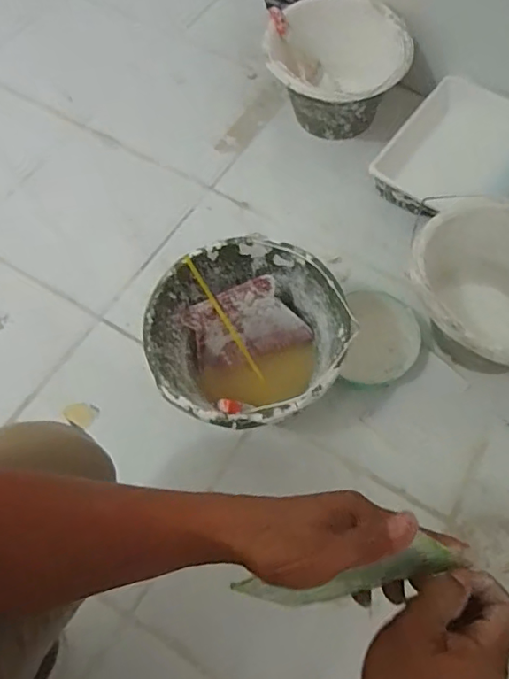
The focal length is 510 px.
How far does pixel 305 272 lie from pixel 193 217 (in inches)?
12.85

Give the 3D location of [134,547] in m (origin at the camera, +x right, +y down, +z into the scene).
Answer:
(-0.076, 0.137, 0.360)

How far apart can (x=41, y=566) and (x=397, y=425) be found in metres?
0.53

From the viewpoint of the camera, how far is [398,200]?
88.0 centimetres

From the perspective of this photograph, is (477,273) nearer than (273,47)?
Yes

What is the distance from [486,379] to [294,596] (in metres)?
0.50

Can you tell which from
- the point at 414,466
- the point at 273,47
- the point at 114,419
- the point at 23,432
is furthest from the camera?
the point at 273,47

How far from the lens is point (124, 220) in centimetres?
102.1

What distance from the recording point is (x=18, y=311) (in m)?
0.95

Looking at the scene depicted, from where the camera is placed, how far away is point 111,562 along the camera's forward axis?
36.4 centimetres

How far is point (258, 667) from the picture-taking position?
2.195ft

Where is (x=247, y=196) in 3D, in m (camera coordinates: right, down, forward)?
(-0.008, -0.272, 0.972)

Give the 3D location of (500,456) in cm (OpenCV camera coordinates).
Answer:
(36.3, 17.1, 72.3)

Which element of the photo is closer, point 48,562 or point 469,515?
point 48,562

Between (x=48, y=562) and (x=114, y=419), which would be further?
(x=114, y=419)

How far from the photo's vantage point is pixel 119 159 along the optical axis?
101.1 cm

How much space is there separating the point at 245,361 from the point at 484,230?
40.7 centimetres

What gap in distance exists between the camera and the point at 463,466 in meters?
0.72

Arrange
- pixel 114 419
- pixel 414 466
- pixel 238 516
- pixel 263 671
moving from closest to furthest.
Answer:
pixel 238 516 → pixel 263 671 → pixel 414 466 → pixel 114 419

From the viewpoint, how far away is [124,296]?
0.88 m

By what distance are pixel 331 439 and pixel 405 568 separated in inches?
15.17

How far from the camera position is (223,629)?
2.258ft

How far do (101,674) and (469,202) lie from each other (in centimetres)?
77.7
